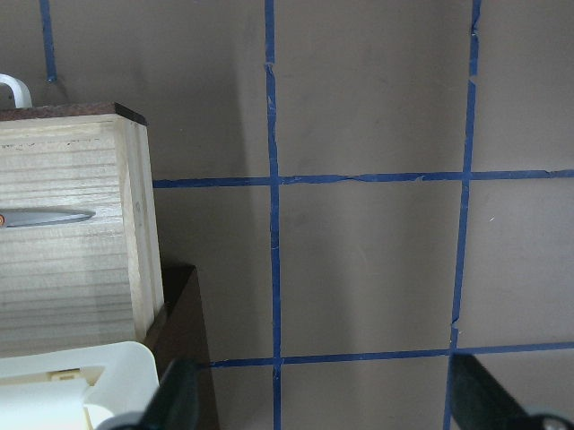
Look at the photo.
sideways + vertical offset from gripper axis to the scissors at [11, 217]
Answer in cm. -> You'd move 26.5 cm left and 3.6 cm up.
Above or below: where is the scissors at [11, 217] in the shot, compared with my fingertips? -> In the shot, the scissors at [11, 217] is above the fingertips.
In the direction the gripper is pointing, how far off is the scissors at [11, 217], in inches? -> That'd be 8.7 in.
